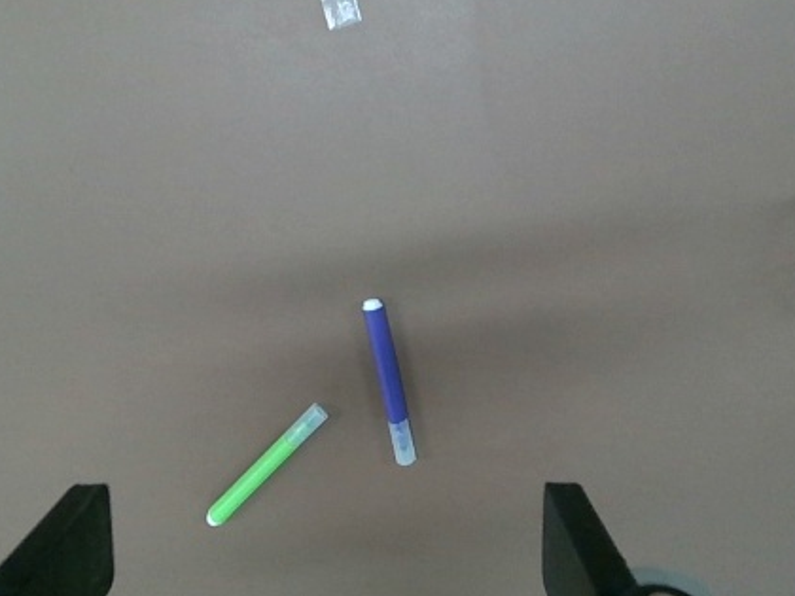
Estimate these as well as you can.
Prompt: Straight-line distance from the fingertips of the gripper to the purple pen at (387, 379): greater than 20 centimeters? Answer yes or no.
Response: Yes.

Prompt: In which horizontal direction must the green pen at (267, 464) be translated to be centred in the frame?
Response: right

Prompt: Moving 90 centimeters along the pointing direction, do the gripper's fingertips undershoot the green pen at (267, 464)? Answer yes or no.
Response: No.

